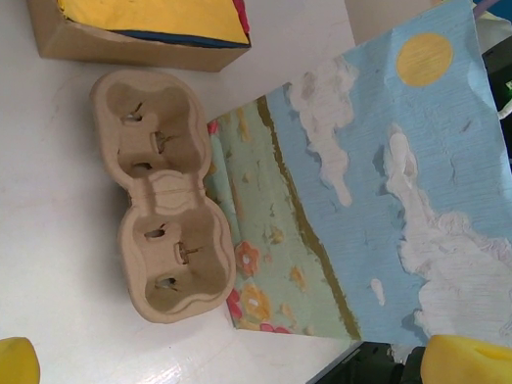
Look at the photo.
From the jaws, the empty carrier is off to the left as seen in the photo.
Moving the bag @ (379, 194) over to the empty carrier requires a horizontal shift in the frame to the left.
